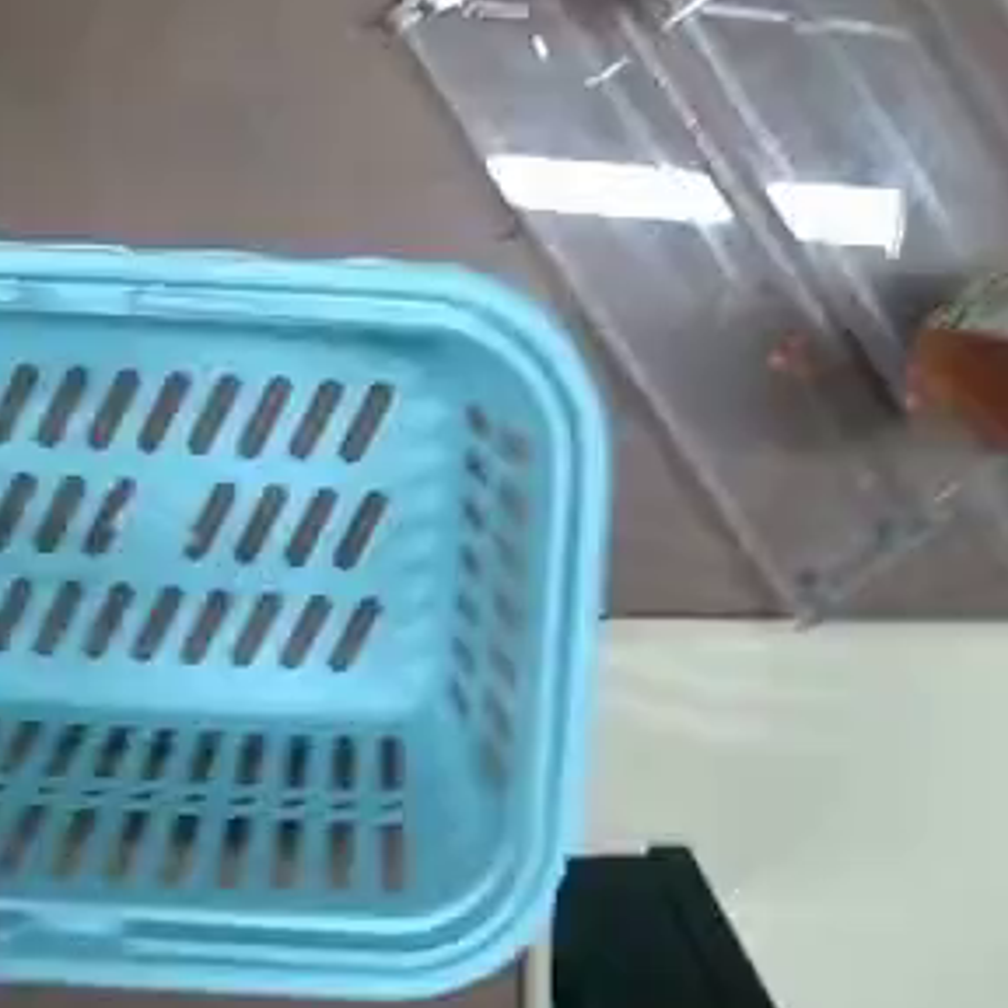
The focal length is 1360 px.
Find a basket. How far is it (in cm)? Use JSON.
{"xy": [162, 582], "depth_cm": 59.4}
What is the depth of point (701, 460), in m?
0.586
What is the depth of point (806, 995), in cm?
62.0
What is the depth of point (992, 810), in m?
0.606
